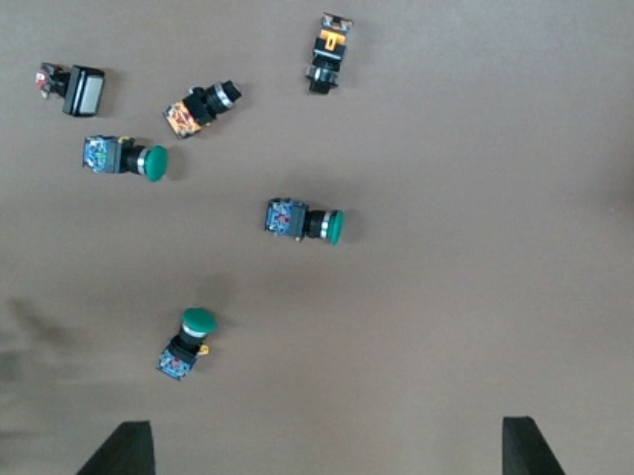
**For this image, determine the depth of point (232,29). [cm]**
roughly 60.9 centimeters

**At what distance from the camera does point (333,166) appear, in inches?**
roughly 24.9 inches

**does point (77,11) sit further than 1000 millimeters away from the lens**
no

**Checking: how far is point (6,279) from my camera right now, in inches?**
roughly 28.0 inches

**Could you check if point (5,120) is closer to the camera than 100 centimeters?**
yes

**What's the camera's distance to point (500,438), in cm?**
roughly 69.1 centimeters

